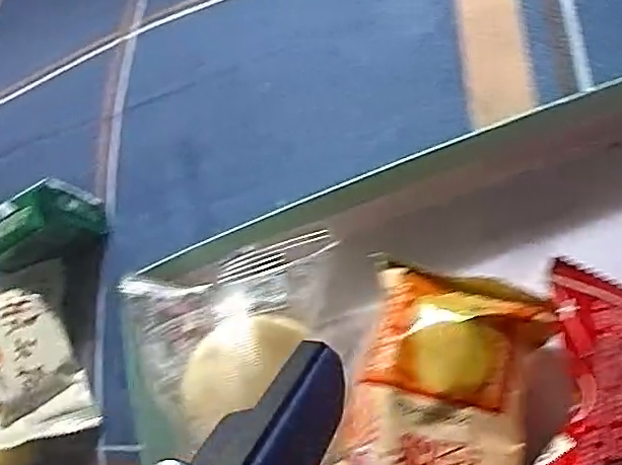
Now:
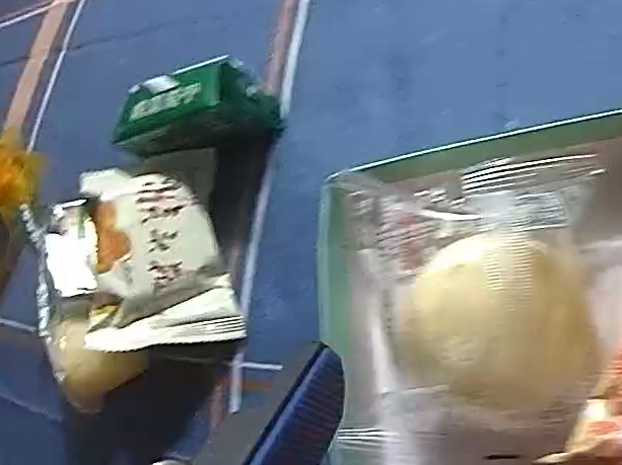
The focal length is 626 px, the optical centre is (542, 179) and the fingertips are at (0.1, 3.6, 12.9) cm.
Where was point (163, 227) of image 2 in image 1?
[24, 336]
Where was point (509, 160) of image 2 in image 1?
[257, 245]
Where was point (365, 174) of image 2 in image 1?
[144, 277]
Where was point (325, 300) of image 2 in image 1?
[130, 392]
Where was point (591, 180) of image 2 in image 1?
[326, 255]
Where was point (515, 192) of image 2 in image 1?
[259, 277]
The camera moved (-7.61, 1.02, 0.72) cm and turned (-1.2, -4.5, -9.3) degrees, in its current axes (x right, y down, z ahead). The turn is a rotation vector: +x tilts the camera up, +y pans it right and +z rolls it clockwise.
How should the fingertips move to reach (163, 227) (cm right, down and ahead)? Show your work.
Match in image 1: (24, 336)
Lens distortion: too large to triangulate
Depth by eye ≈ 22.1 cm
Right of the camera ≈ -15.5 cm
Down from the camera ≈ 2.0 cm
From the fingertips = (right, down, depth) - fingertips = (-15.5, 2.0, 22.1) - (0.1, 3.6, 12.9) = (-15.6, -1.6, 9.2) cm
Is that point where the fingertips would close? no
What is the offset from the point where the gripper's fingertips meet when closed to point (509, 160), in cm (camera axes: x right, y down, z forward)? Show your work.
Match in image 1: (257, 245)
Lens distortion: too large to triangulate
Depth by eye ≈ 20.4 cm
Right of the camera = (x - centre x) * depth / focal length = (509 - 542) * 20.4 / 626 = -1.1 cm
Down from the camera = (y - centre y) * depth / focal length = (160 - 179) * 20.4 / 626 = -0.6 cm
From the fingertips = (right, down, depth) - fingertips = (-1.1, -0.6, 20.4) - (0.1, 3.6, 12.9) = (-1.2, -4.2, 7.5) cm
Is that point where the fingertips would close? no
